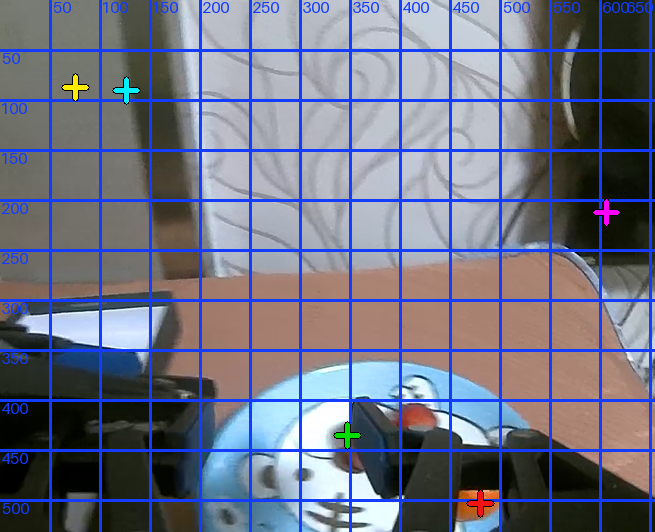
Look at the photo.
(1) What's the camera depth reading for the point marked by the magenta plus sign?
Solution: The depth at the point marked by the magenta plus sign is 518 mm.
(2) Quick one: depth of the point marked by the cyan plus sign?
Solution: The estimated depth of the point marked by the cyan plus sign from the camera is 471 mm.
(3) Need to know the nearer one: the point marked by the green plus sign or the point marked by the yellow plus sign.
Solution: Comparing the point marked by the green plus sign with the point marked by the yellow plus sign, the nearer to the camera is the point marked by the green plus sign.
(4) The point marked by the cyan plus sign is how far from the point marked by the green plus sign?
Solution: As the crow flies, the point marked by the green plus sign to the point marked by the cyan plus sign is 424 mm.
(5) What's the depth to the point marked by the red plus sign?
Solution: The distance between the camera and the point marked by the red plus sign comes out to 218 mm.
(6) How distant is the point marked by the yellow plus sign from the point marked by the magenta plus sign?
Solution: The point marked by the magenta plus sign and the point marked by the yellow plus sign are 651 mm apart.
